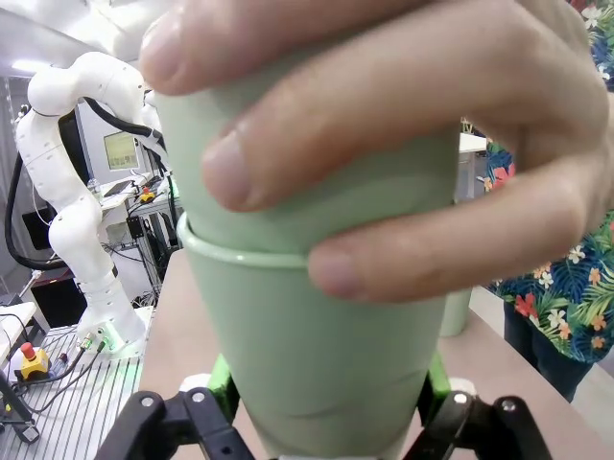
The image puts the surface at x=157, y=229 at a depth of 267.8cm.
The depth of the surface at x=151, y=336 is 63.6cm.
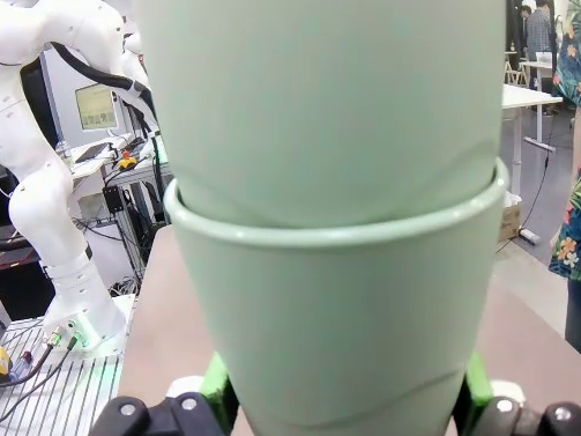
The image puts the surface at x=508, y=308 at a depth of 53.7cm.
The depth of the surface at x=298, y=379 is 7.9cm.
